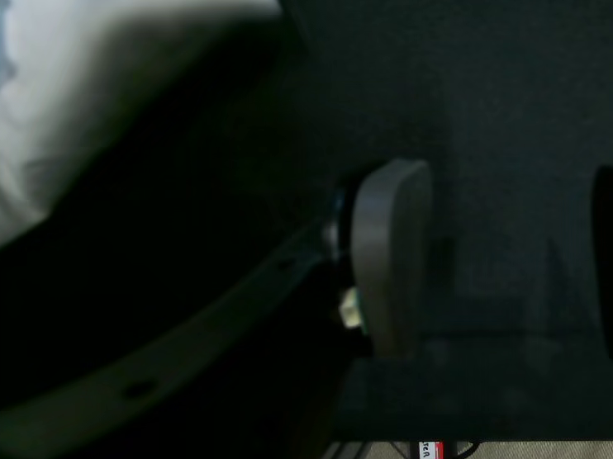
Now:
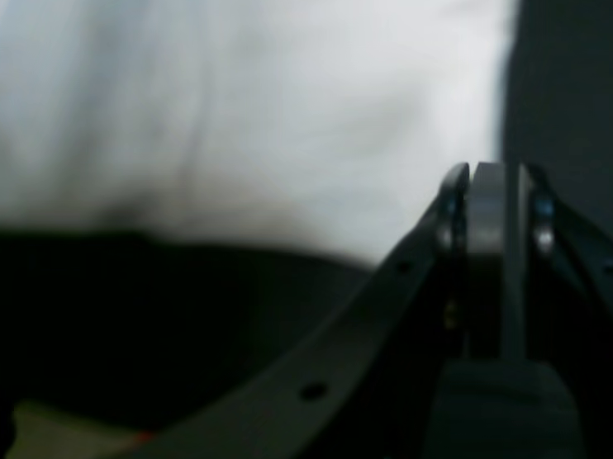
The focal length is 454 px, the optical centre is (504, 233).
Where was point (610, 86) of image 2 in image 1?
[467, 30]
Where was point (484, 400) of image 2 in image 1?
[424, 353]
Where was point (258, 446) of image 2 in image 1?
on the gripper
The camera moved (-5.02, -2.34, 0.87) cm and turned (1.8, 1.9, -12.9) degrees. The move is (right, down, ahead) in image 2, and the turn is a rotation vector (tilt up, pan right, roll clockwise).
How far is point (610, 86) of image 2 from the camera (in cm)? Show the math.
Match in image 1: (467, 30)
Lens distortion: small
With the camera's turn undone = (467, 30) rotated by (-1.8, -1.9, 12.9) degrees = (497, 42)
Parallax in x = 497 - 610 = -113 px
Pixels from centre = 497 - 504 = -7 px
Depth = (focal length × move right - pixels from centre × move ahead) / parallax = (454 × (-5.02) - (-7) × 0.87) / (-113) = (-2279.08 - (-6.09)) / (-113) = -2272.99 / (-113) = 20.1 cm
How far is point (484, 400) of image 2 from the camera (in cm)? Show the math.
Match in image 1: (424, 353)
Lens distortion: small
With the camera's turn undone = (424, 353) rotated by (-1.8, -1.9, 12.9) degrees = (381, 346)
Parallax in x = 381 - 484 = -103 px
Pixels from centre = 381 - 504 = -123 px
Depth = (focal length × move right - pixels from centre × move ahead) / parallax = (454 × (-5.02) - (-123) × 0.87) / (-103) = (-2279.08 - (-107.01)) / (-103) = -2172.07 / (-103) = 21.1 cm
